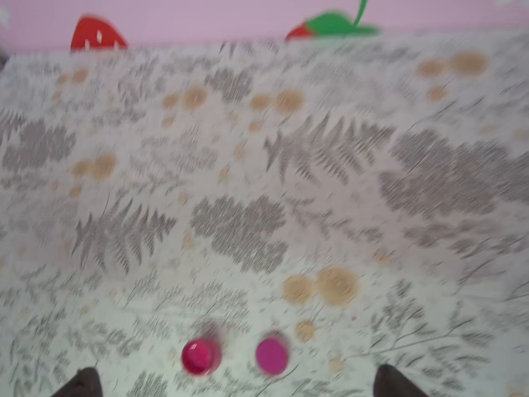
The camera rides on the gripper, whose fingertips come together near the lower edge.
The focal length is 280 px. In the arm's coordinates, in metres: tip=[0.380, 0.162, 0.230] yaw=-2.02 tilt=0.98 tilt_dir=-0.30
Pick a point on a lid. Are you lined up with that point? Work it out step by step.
Lid: at (271, 356)
Going straight down, the gripper lands at: (281, 388)
Gap right in the picture ≈ -0.008 m
Gap up in the picture ≈ 0.025 m
Picture right, in the arm's axes = (cos(yaw), sin(yaw)) = (cos(-2.02), sin(-2.02)) = (-0.434, -0.901)
Picture up, in the arm's axes = (-sin(yaw), cos(yaw)) = (0.901, -0.434)
Move = gap right * picture right + gap up * picture up = -0.008 * (-0.434, -0.901) + 0.025 * (0.901, -0.434) = (0.026, -0.004) m
Goal = tip + move = (0.380, 0.162) + (0.026, -0.004) = (0.406, 0.158) m
Distance to move = sqrt(0.026^2 + (-0.004)^2) = 0.026 m
Lined up (within 0.02 m)? 0.026 >= 0.02, so no
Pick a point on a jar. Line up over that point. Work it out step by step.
Jar: at (199, 356)
Going straight down, the gripper lands at: (281, 388)
Gap right in the picture ≈ -0.081 m
Gap up in the picture ≈ 0.026 m
Picture right, in the arm's axes = (cos(yaw), sin(yaw)) = (cos(-2.02), sin(-2.02)) = (-0.434, -0.901)
Picture up, in the arm's axes = (-sin(yaw), cos(yaw)) = (0.901, -0.434)
Move = gap right * picture right + gap up * picture up = -0.081 * (-0.434, -0.901) + 0.026 * (0.901, -0.434) = (0.059, 0.062) m
Goal = tip + move = (0.380, 0.162) + (0.059, 0.062) = (0.439, 0.224) m
Distance to move = sqrt(0.059^2 + 0.062^2) = 0.086 m
Lined up before moving (within 0.02 m)? 0.086 >= 0.02, so no
